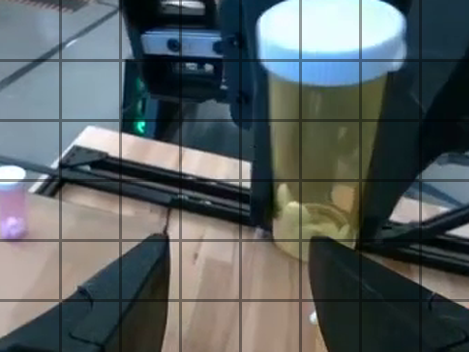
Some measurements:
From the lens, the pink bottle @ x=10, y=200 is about 14 inches away.
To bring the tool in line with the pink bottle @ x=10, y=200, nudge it left.
